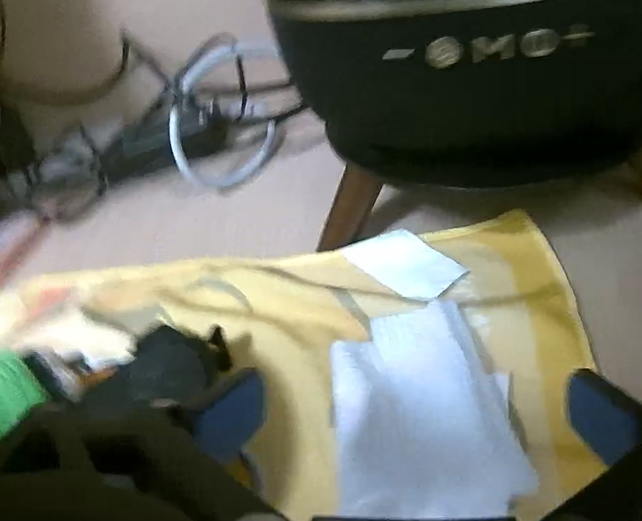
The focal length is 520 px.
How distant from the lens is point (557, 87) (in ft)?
0.60

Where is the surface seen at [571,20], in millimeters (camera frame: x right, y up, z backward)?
(90, 90, -164)

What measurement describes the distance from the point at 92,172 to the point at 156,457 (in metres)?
0.43

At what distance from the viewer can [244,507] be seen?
2.53 inches

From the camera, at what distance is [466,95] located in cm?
19.0

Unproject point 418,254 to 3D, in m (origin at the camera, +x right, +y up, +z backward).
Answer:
(0.052, 0.003, -0.278)

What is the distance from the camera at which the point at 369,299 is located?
0.873 ft

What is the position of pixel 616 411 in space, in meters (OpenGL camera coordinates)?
(0.061, -0.033, -0.095)

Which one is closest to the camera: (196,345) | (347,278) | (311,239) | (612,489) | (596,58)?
(612,489)

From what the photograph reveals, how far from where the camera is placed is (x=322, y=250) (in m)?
0.31

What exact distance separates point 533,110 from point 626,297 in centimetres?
10.6

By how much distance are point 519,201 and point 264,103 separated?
26.0 cm

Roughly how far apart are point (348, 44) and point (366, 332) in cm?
13.1

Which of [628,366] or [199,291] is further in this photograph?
[199,291]

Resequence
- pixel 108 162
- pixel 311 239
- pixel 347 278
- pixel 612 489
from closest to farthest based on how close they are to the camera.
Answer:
1. pixel 612 489
2. pixel 347 278
3. pixel 311 239
4. pixel 108 162

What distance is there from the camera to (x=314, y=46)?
21.0 cm

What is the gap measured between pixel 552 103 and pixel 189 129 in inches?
12.51

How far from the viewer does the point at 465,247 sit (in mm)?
273

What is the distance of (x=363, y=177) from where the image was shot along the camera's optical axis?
280 mm

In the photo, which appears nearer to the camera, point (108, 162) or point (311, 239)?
point (311, 239)

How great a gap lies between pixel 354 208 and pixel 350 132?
5.6cm

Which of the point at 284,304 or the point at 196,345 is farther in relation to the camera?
the point at 284,304

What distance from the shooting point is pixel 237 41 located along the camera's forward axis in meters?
0.44
